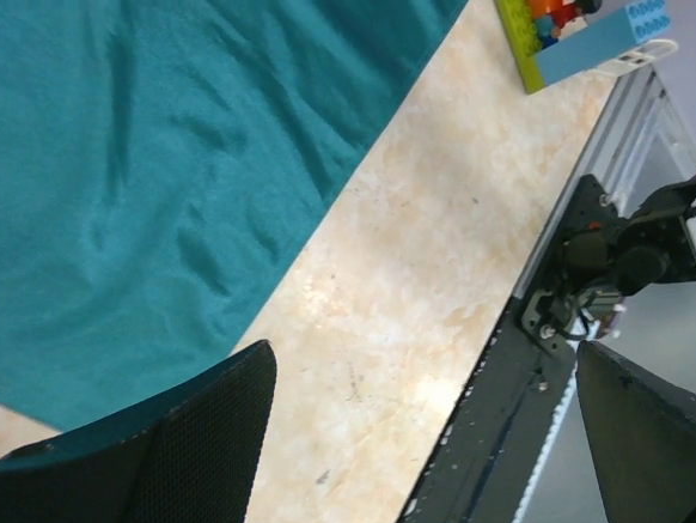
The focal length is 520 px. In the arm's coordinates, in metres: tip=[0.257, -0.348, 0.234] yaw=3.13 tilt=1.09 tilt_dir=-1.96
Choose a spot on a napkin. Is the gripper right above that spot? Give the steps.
Napkin: pixel (114, 180)
Where the gripper would land: (222, 345)
Gap right in the picture ≈ -0.065 m
Gap up in the picture ≈ 0.093 m
Picture right, in the arm's axes = (cos(yaw), sin(yaw)) = (cos(3.13), sin(3.13)) = (-1.000, 0.012)
Picture up, in the arm's axes = (-sin(yaw), cos(yaw)) = (-0.012, -1.000)
Move = gap right × picture right + gap up × picture up = -0.065 × (-1.000, 0.012) + 0.093 × (-0.012, -1.000) = (0.064, -0.094) m
Goal = tip + move = (0.257, -0.348) + (0.064, -0.094) = (0.321, -0.442) m
Distance to move = √(0.064² + (-0.094)²) = 0.114 m
Lined up (within 0.02 m)? 0.114 ≥ 0.02, so no
